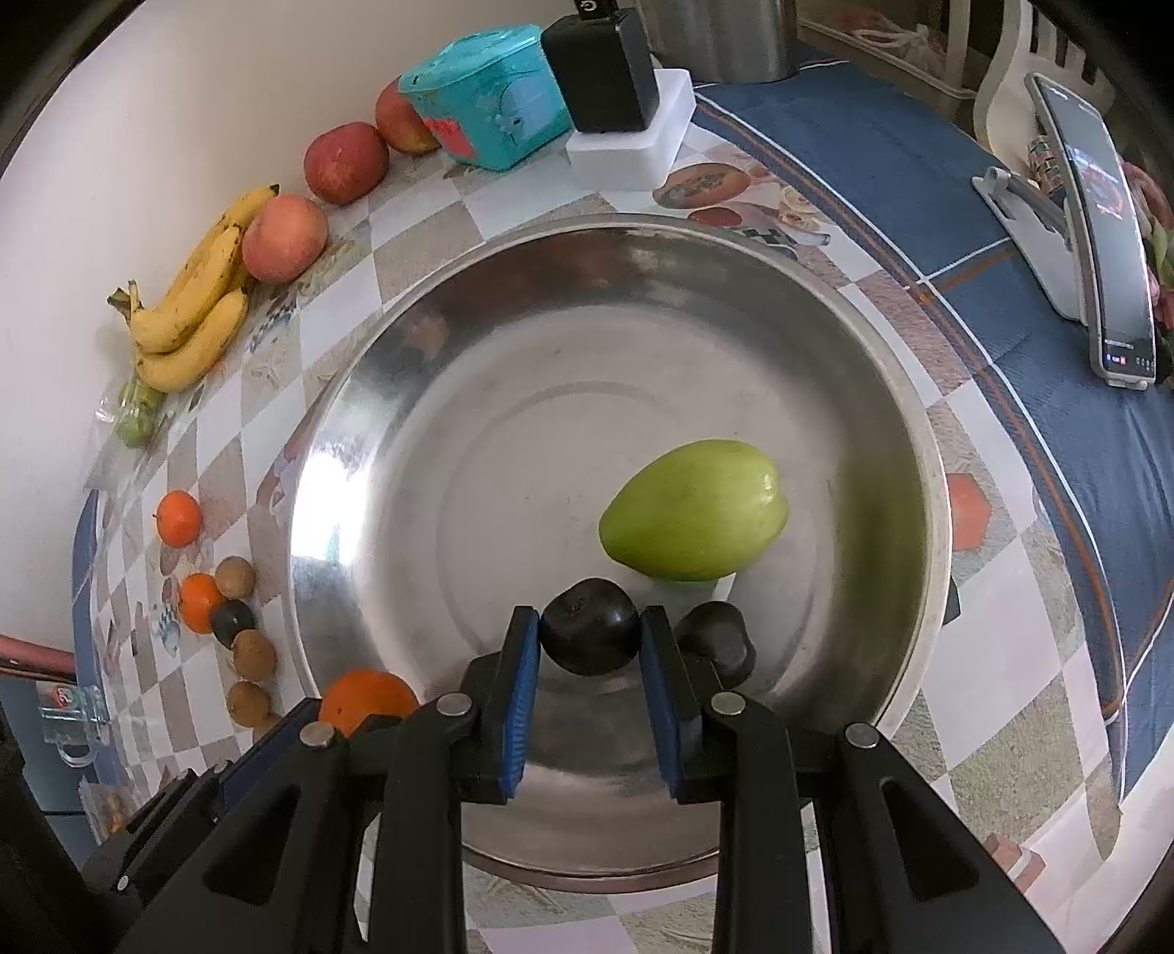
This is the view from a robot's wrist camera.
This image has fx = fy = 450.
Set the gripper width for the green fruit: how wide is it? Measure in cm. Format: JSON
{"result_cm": 3.7}
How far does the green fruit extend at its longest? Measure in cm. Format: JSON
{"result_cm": 5.2}
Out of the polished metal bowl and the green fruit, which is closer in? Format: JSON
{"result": "green fruit"}
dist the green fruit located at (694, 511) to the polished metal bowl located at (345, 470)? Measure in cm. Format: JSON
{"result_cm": 14.2}
